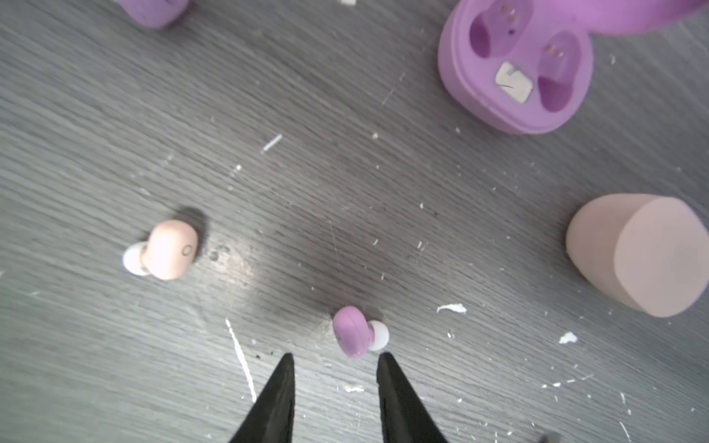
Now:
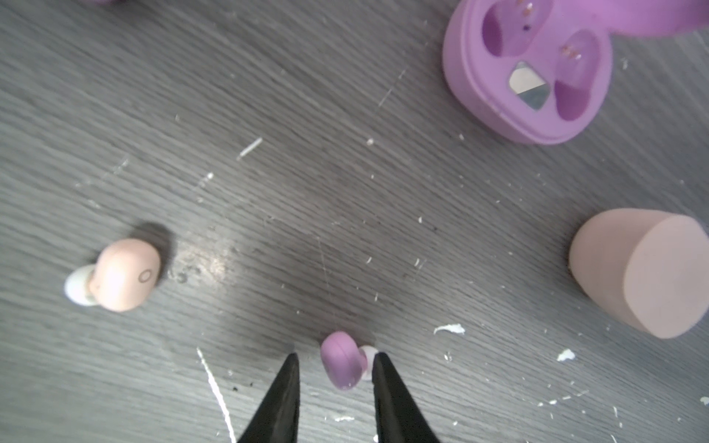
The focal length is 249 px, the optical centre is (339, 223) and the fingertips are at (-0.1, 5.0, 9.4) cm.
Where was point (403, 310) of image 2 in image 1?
[408, 289]
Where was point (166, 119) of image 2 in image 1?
[203, 120]
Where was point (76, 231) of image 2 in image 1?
[131, 214]
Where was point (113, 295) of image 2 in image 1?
[162, 265]
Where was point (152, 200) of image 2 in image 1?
[191, 188]
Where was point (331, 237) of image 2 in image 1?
[341, 221]
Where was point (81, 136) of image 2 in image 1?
[137, 135]
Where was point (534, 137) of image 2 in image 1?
[521, 127]
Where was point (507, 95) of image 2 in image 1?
[495, 91]
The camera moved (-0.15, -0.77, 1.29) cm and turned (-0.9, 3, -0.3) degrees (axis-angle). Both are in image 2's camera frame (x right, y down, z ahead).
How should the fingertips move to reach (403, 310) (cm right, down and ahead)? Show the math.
In image 1: (408, 289)
Lens distortion: small
Corrected for the turn = (408, 289) rotated by (0.9, -3, 0.3) degrees = (394, 284)
Disparity in y = 284 - 310 = -26 px
Pixels from centre = 284 - 223 = 61 px
Depth = (focal length * move down - pixels from centre * move ahead) / disparity = (249 * (-0.77) - 61 * 1.29) / (-26) = (-191.73 - 78.69) / (-26) = -270.42 / (-26) = 10.4 cm
Right of the camera ~ 2.7 cm
Down from the camera ~ 3.4 cm
Offset = (right, down, depth) - fingertips = (2.7, 3.4, 10.4) - (-0.1, 5.0, 9.4) = (2.8, -1.6, 1.0) cm
Between the fingers? no
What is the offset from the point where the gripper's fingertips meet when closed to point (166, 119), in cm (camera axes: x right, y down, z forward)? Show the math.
In image 1: (203, 120)
Lens distortion: small
Corrected for the turn = (203, 120) rotated by (0.9, -3, 0.3) degrees = (185, 111)
Disparity in x = 185 - 166 = 19 px
Pixels from centre = 185 - 339 = -154 px
Depth = (focal length * move right - pixels from centre * move ahead) / disparity = (249 * (-0.15) - (-154) * 1.29) / 19 = (-37.35 - (-198.66)) / 19 = 161.31 / 19 = 8.5 cm
Right of the camera ~ -5.9 cm
Down from the camera ~ -3.4 cm
Offset = (right, down, depth) - fingertips = (-5.9, -3.4, 8.5) - (-0.1, 5.0, 9.4) = (-5.8, -8.4, -0.9) cm
Between the fingers? no
